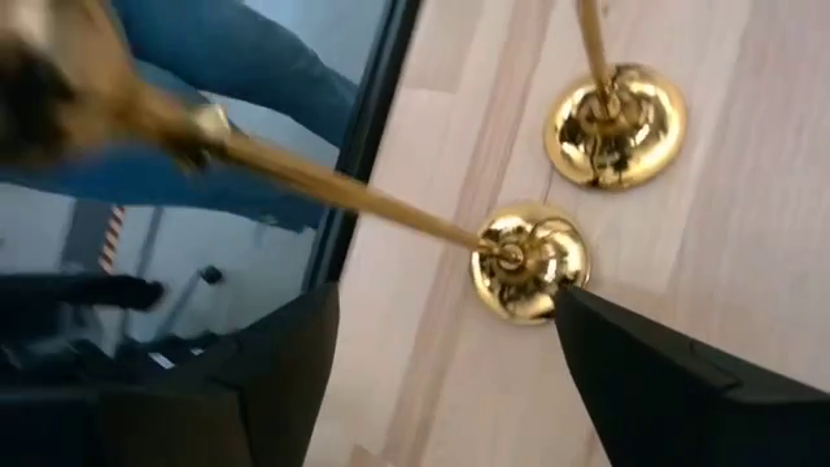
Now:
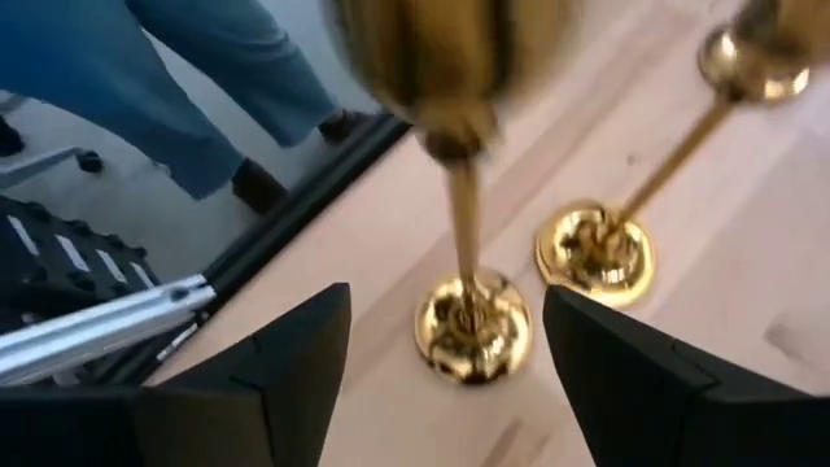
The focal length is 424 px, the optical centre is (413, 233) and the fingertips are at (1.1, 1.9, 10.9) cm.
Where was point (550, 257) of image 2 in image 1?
[565, 160]
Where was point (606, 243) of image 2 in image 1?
[610, 115]
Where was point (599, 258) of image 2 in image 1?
[616, 131]
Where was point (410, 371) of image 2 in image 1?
[489, 333]
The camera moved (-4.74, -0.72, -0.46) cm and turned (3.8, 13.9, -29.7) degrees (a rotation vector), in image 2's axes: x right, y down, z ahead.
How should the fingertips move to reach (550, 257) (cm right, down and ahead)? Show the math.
Match in image 1: (565, 160)
Lens distortion: small
With the camera's turn undone = (565, 160) rotated by (-3.8, -13.9, 29.7) degrees = (468, 245)
Shift in x = 468 − 550 = -82 px
Pixels from centre = 468 − 413 = 55 px
Depth = (focal length × move right − pixels from centre × move ahead) / shift = (424 × (-4.74) − 55 × (-0.46)) / (-82) = (-2009.76 − (-25.3)) / (-82) = -1984.46 / (-82) = 24.2 cm
Right of the camera = (x − centre x) × depth / focal length = (550 − 413) × 24.2 / 424 = 7.8 cm
Down from the camera = (y − centre y) × depth / focal length = (257 − 233) × 24.2 / 424 = 1.4 cm
From the fingertips = (right, down, depth) − fingertips = (7.8, 1.4, 24.2) − (1.1, 1.9, 10.9) = (6.7, -0.5, 13.3) cm
Between the fingers? no
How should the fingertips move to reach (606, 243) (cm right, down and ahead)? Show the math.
Match in image 1: (610, 115)
Lens distortion: small
With the camera's turn undone = (610, 115) rotated by (-3.8, -13.9, 29.7) degrees = (520, 230)
Shift in x = 520 − 606 = -86 px
Pixels from centre = 520 − 413 = 107 px
Depth = (focal length × move right − pixels from centre × move ahead) / shift = (424 × (-4.74) − 107 × (-0.46)) / (-86) = (-2009.76 − (-49.22)) / (-86) = -1960.54 / (-86) = 22.8 cm
Right of the camera = (x − centre x) × depth / focal length = (606 − 413) × 22.8 / 424 = 10.4 cm
Down from the camera = (y − centre y) × depth / focal length = (243 − 233) × 22.8 / 424 = 0.5 cm
From the fingertips = (right, down, depth) − fingertips = (10.4, 0.5, 22.8) − (1.1, 1.9, 10.9) = (9.3, -1.4, 11.9) cm
Between the fingers? no
